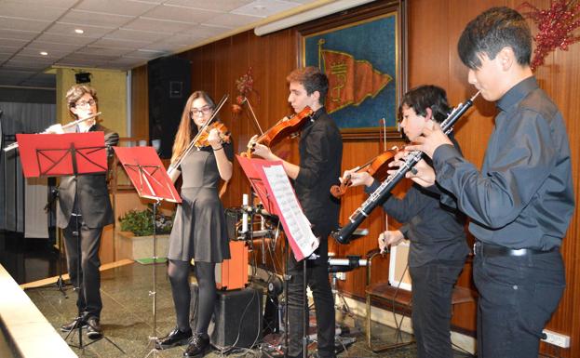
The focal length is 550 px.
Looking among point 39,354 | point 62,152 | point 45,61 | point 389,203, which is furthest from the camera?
point 45,61

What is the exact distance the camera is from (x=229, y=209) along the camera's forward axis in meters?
4.94

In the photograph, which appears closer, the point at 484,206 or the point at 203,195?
the point at 484,206

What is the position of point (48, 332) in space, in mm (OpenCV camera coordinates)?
(-1059, 675, 2418)

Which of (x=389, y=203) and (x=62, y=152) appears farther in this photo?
(x=62, y=152)

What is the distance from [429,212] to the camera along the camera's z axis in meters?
2.44

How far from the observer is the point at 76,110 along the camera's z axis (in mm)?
3922

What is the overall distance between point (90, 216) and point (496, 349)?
297 cm

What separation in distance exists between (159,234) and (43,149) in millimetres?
3934

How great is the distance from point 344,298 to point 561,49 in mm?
2708

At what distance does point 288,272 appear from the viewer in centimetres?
299

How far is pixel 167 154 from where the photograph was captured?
24.4 ft

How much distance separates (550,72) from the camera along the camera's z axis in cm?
332

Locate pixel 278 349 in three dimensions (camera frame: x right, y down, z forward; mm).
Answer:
(-71, 1089, 3518)

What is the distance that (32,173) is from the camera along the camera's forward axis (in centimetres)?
339

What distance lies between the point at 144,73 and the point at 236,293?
6.15m

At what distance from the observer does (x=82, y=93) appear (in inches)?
153

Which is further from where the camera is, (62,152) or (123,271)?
(123,271)

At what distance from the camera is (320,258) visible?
10.1 ft

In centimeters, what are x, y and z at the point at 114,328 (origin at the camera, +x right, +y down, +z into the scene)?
(-132, 113, 416)

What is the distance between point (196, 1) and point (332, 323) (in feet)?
10.7

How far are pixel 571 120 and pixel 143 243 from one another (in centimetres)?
525

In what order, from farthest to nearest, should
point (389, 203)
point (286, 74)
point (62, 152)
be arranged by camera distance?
1. point (286, 74)
2. point (62, 152)
3. point (389, 203)
